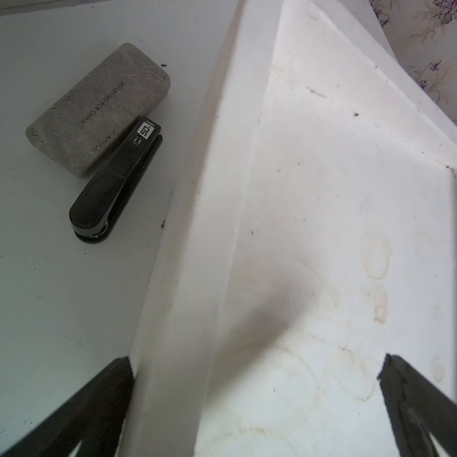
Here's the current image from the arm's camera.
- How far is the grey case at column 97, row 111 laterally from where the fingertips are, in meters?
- left 0.184 m
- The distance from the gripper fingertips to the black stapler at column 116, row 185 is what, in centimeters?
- 24.5 cm
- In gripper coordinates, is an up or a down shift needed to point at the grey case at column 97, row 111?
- up
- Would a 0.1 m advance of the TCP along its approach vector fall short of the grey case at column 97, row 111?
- yes
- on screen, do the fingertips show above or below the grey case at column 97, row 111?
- below
